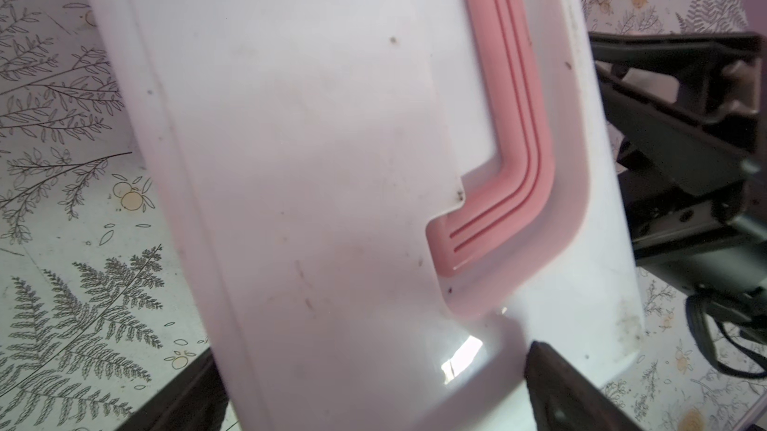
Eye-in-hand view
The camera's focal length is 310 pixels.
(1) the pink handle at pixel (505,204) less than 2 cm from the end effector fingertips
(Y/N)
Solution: N
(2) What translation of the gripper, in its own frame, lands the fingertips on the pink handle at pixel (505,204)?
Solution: right by 3.8 cm, then up by 3.8 cm, then forward by 2.0 cm
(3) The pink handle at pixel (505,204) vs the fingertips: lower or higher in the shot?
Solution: higher
